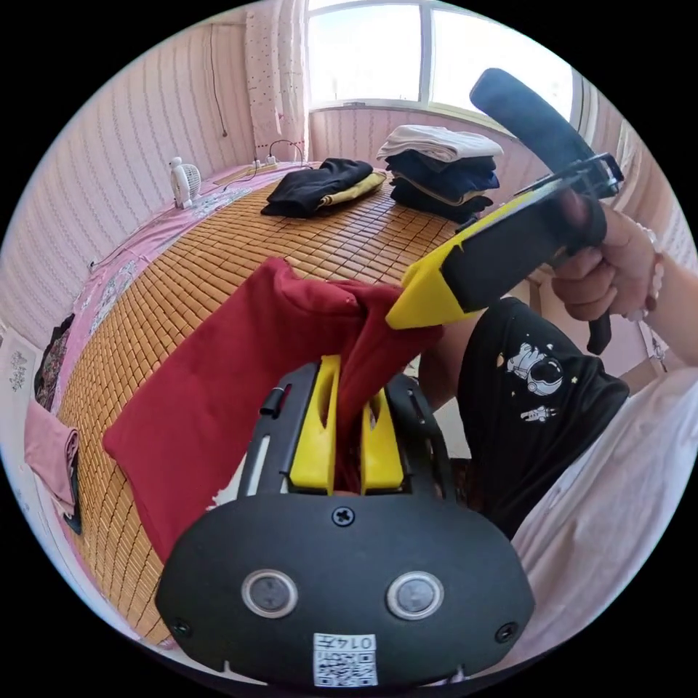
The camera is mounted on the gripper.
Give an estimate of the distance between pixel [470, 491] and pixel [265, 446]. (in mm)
311 millimetres
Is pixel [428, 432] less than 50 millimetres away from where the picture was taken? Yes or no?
no
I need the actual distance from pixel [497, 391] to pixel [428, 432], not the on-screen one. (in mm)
187 millimetres
